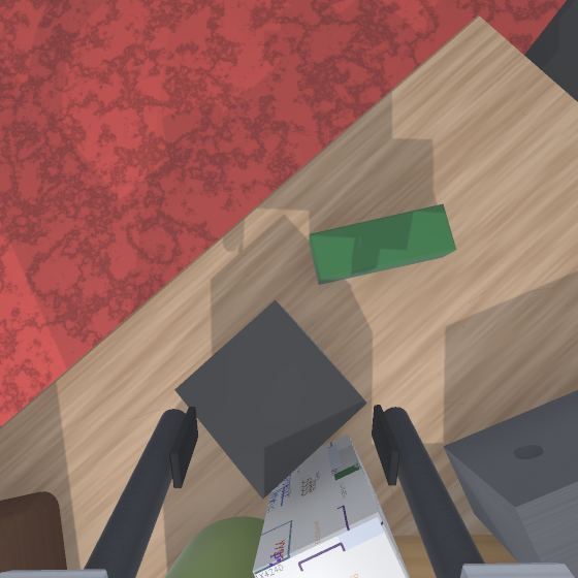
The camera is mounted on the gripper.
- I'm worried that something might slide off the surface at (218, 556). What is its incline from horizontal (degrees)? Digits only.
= 88
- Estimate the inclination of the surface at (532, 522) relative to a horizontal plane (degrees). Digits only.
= 0
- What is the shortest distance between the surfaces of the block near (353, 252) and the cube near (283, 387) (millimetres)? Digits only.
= 24
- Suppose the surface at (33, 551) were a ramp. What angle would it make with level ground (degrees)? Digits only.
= 90
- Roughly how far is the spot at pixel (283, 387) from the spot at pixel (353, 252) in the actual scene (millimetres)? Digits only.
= 82
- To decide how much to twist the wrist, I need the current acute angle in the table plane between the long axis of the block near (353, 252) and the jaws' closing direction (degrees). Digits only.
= 12
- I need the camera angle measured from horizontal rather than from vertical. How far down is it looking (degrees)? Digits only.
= 82
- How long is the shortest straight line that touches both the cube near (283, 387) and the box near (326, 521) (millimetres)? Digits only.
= 8
